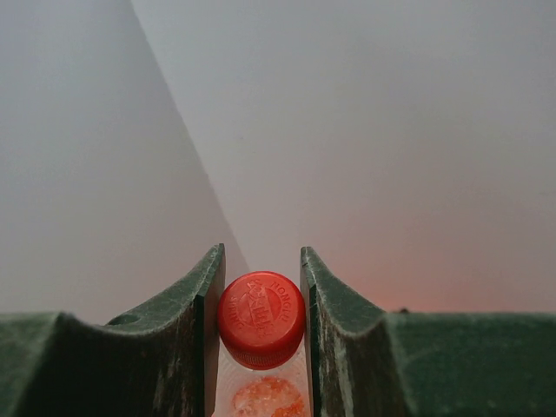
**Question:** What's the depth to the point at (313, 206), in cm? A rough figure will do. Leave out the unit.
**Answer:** 42

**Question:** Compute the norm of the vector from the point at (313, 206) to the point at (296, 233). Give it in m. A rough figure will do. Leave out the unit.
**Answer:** 0.06

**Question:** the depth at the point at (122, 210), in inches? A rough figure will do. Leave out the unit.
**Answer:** 18

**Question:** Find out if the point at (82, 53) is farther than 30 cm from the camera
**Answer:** Yes.

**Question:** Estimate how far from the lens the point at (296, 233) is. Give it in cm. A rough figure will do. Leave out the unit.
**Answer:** 47

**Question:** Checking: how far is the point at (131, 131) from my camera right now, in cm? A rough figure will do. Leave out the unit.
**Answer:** 47

